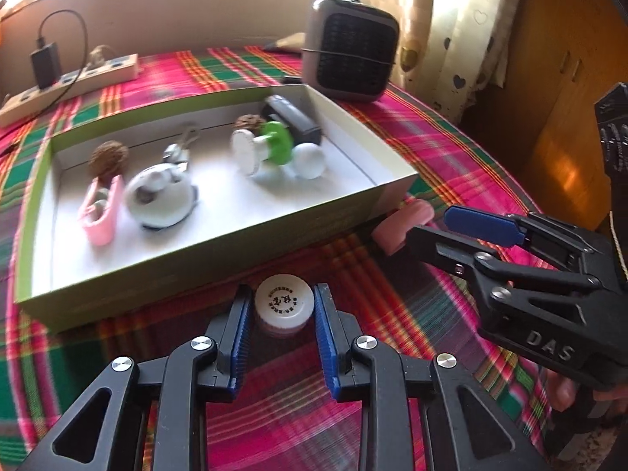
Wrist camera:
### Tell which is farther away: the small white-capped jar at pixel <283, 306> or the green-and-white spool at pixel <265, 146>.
The green-and-white spool

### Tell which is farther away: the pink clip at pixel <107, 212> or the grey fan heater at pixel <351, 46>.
The grey fan heater

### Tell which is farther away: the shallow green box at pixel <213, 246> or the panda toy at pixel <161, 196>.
The panda toy

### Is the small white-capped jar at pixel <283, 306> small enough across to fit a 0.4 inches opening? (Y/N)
N

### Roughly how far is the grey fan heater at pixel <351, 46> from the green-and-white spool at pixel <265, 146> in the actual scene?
Approx. 19.5 centimetres

